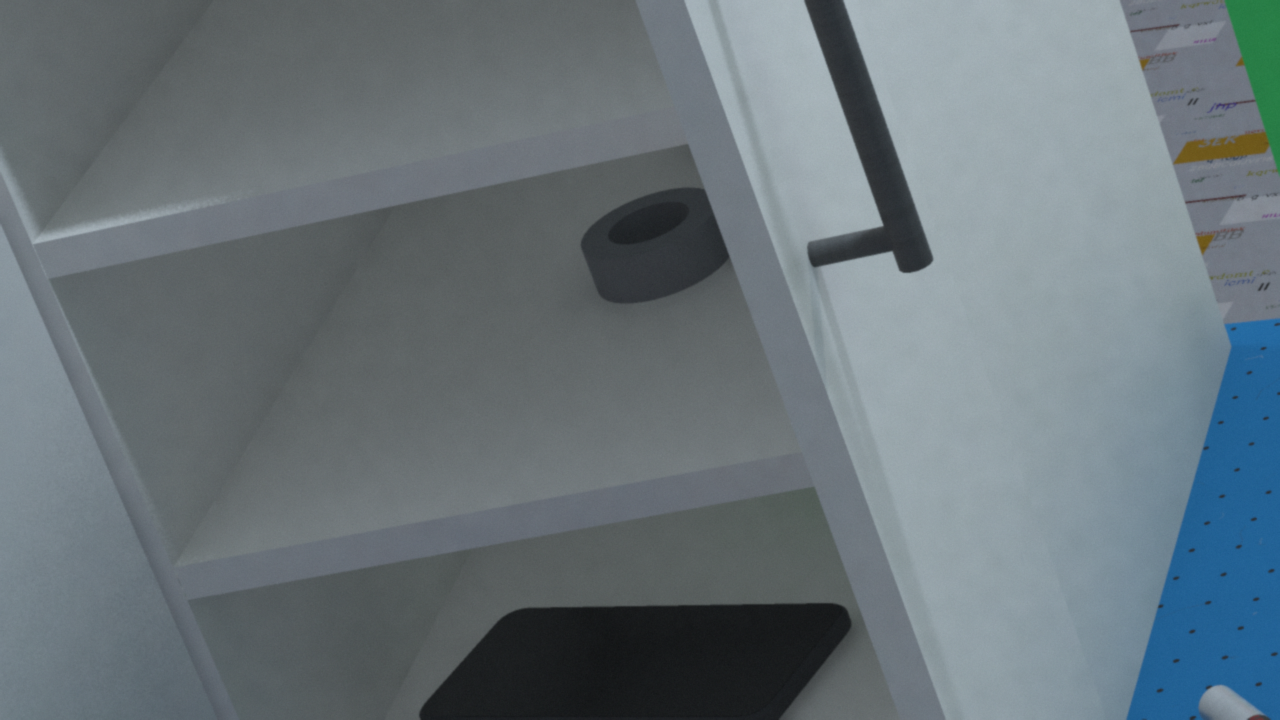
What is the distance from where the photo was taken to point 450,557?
6.352 feet

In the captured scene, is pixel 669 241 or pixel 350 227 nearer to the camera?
pixel 669 241

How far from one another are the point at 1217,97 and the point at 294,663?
2.311 m

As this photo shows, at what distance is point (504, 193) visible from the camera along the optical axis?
1.920 m

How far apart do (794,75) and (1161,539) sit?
0.380 meters

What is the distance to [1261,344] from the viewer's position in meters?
1.913

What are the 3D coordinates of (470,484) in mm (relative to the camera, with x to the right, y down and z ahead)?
(-59, 44, 1691)

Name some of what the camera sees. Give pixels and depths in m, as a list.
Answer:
- phone (642,663): 1.803 m

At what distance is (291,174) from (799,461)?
19.8 cm

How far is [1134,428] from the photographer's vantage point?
1770 millimetres

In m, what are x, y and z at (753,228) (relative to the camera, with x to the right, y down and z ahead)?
(0.033, -0.038, 1.410)

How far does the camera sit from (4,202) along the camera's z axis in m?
1.654

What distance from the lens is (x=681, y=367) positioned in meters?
1.718

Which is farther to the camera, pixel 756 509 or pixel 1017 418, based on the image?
pixel 756 509

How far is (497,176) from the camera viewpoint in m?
1.601

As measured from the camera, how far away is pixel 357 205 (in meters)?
1.620

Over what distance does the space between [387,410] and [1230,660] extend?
1.054 ft
